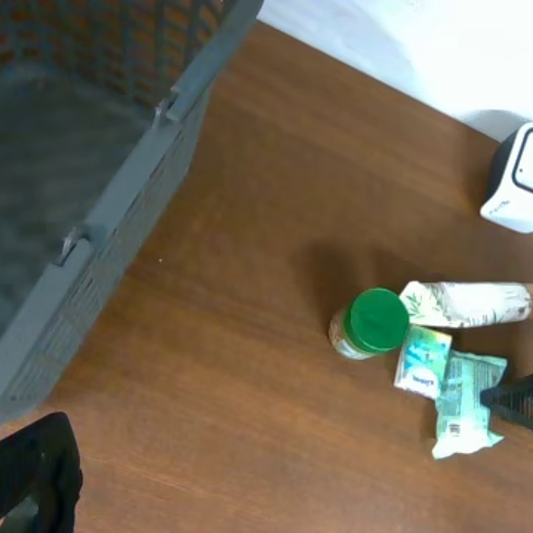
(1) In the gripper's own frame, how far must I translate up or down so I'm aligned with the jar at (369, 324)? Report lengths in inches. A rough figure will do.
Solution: 8 in down
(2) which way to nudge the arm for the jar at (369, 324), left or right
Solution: right
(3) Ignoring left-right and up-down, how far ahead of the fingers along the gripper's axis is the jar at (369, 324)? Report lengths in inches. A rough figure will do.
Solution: 14 in
